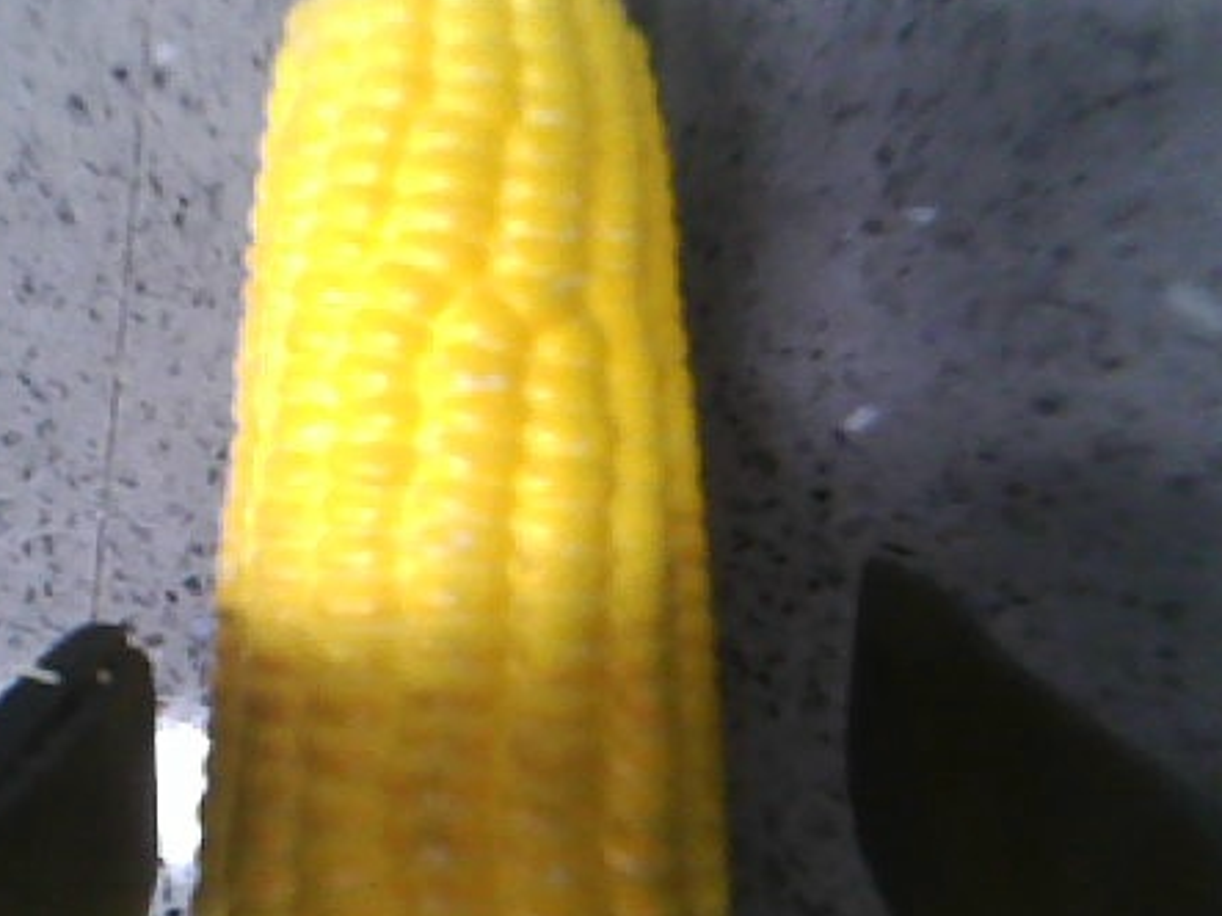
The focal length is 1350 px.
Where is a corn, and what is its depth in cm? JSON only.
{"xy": [467, 823], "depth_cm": 10.8}
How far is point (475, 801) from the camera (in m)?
0.11
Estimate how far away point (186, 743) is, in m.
0.16
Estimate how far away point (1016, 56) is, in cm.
15.8
